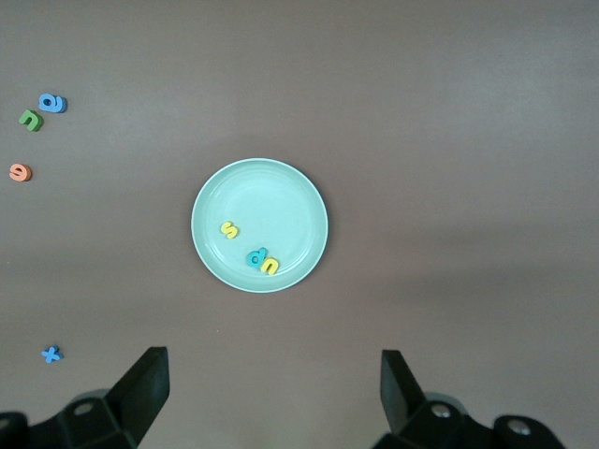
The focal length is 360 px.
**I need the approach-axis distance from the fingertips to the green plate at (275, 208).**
38.5 centimeters.

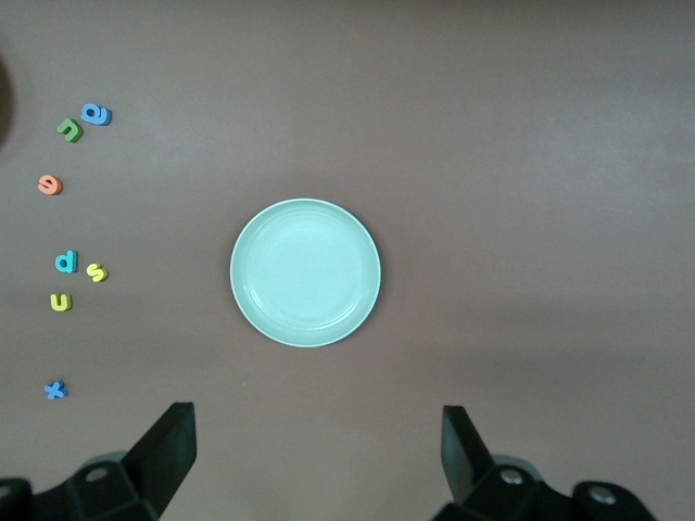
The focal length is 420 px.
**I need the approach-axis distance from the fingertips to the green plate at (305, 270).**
41.2 centimeters.

